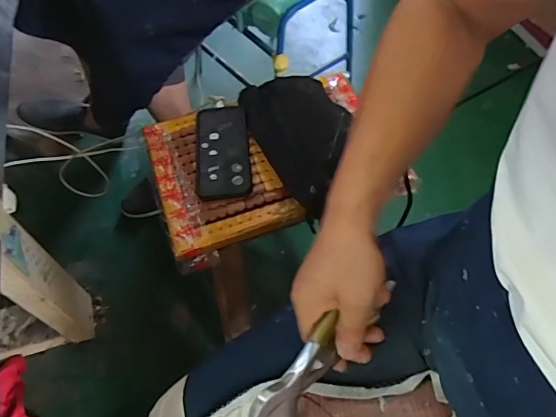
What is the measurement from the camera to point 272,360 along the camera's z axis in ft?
1.439

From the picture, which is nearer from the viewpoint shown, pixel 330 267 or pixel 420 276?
pixel 330 267

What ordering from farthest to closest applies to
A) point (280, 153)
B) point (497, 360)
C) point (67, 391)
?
point (67, 391), point (280, 153), point (497, 360)

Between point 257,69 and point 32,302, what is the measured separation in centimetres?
107.8

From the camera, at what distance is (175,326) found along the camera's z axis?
101.9 centimetres

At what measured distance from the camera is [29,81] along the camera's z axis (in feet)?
4.219

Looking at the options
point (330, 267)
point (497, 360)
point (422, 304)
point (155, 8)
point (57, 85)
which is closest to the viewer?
point (497, 360)

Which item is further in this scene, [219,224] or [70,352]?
[70,352]

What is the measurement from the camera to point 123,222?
1.198 metres

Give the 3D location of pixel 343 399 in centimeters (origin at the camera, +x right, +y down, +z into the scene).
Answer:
(5.6, 16.6, 39.6)

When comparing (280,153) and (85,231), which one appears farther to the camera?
(85,231)

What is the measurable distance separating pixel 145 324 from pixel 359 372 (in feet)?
2.354

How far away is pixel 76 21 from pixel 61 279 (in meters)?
0.515

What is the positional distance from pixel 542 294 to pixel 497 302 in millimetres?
41

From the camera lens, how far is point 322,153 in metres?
0.725

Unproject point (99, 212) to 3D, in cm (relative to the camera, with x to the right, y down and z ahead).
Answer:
(-47.7, 1.1, 115.2)

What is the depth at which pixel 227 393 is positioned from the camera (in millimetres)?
436

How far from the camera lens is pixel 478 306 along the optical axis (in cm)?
31.7

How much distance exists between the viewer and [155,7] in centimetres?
79.1

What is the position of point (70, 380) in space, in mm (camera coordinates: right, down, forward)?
(-447, 369, 942)

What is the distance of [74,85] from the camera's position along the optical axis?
1.306m

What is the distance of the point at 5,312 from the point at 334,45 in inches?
53.63

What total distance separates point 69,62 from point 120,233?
0.603m
